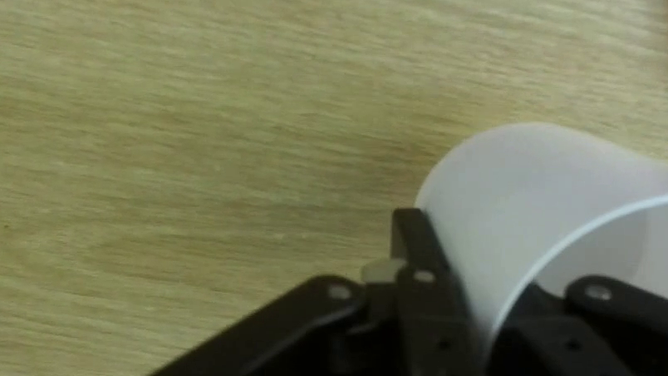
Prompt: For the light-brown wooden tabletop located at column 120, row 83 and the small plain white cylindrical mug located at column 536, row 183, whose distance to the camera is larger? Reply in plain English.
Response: The farther one is the light-brown wooden tabletop.

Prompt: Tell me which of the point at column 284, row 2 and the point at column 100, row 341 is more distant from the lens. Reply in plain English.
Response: The point at column 100, row 341.

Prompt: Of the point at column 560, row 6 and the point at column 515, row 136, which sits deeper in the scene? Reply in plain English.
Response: Farther: the point at column 560, row 6

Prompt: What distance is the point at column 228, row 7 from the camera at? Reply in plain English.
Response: 18.1 centimeters from the camera.

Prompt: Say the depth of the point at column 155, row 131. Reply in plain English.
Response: 19.6 centimeters from the camera.

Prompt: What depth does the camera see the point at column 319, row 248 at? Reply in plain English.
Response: Depth: 22.3 centimeters.

